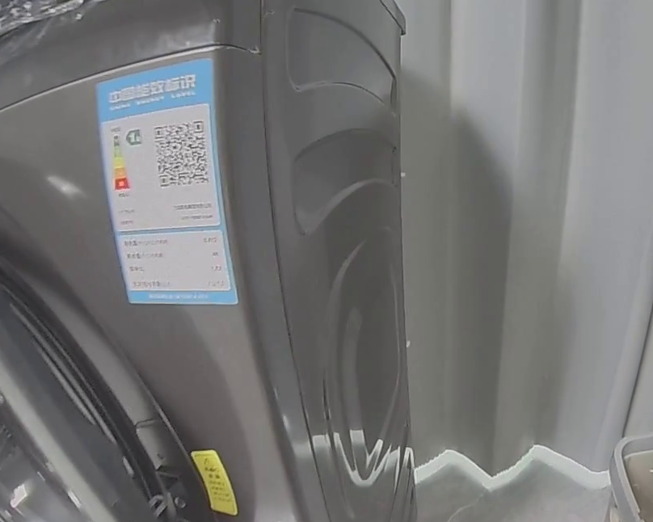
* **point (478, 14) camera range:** 59cm
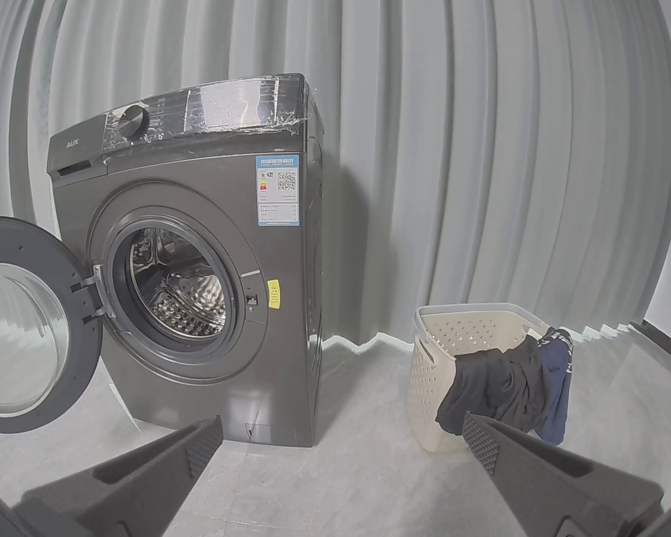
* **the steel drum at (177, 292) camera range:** 76cm
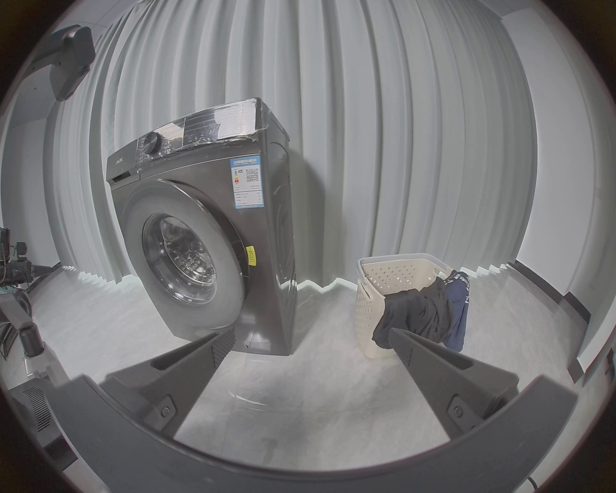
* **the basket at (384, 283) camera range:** 70cm
